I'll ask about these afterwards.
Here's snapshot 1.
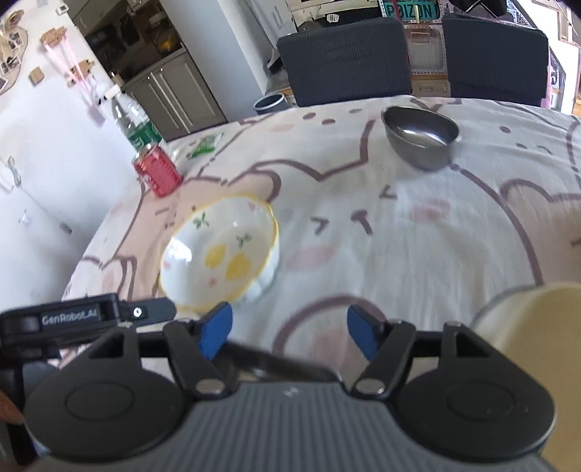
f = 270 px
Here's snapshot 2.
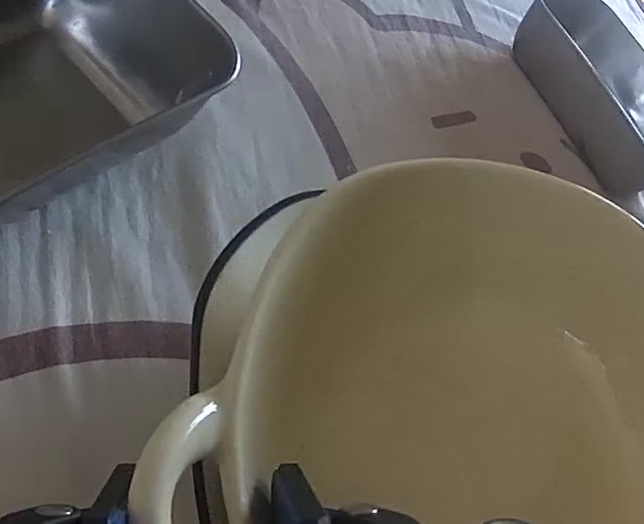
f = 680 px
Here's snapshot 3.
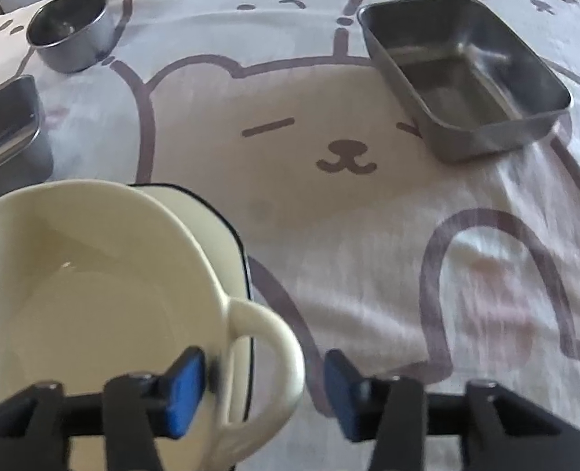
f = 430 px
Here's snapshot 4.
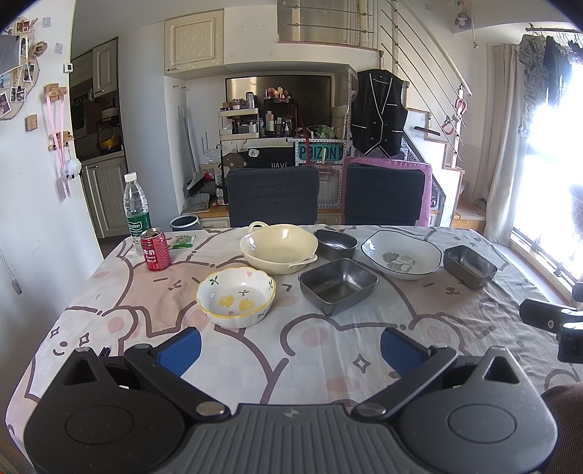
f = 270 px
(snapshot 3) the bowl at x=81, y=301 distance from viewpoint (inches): 7.3
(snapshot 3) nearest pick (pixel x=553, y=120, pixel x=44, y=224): pixel x=44, y=224
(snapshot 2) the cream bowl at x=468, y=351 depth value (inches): 8.3
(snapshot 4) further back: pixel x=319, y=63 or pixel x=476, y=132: pixel x=476, y=132
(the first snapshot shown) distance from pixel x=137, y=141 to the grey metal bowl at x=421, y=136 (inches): 20.3
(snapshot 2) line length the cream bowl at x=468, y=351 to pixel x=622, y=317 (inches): 2.3
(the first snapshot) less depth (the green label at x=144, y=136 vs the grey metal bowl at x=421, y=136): grey metal bowl
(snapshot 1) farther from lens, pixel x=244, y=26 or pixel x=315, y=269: pixel x=244, y=26
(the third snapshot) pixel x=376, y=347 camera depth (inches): 7.9
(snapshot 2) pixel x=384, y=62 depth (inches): 13.1
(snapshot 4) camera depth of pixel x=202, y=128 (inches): 90.5
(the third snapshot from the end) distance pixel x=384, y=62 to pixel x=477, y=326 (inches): 6.6
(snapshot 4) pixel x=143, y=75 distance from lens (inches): 60.1
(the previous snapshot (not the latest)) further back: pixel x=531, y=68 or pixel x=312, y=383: pixel x=531, y=68
